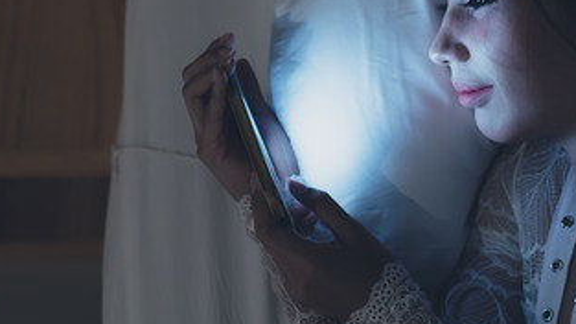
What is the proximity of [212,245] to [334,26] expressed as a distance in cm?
31

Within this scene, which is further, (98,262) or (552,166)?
(98,262)

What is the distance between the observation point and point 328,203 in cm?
102

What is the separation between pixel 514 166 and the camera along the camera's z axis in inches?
44.7

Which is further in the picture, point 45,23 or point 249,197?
point 45,23

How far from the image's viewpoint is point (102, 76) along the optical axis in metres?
1.46

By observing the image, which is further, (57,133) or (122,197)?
(57,133)

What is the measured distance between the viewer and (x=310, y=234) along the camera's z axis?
1054 millimetres

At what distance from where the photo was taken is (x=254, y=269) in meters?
1.09

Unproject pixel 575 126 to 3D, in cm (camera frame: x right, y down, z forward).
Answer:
(32, -4, 99)

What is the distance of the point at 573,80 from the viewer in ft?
3.12

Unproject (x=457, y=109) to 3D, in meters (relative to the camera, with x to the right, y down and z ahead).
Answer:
(0.21, -0.06, 1.10)

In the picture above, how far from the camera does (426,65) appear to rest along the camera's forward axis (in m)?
1.11

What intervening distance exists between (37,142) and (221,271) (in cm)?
47

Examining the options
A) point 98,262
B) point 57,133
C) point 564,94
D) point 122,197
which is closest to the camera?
point 564,94

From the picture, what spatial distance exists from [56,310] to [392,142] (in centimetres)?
82

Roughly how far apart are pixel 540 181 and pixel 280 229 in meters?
0.33

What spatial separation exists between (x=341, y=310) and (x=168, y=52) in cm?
44

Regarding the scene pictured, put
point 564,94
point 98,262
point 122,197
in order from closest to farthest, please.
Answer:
point 564,94 → point 122,197 → point 98,262

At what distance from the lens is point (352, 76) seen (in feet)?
3.65

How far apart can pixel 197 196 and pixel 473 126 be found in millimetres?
356

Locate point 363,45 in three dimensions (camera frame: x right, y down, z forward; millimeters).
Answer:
(94, -146, 1119)

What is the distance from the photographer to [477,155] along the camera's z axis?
1127 mm
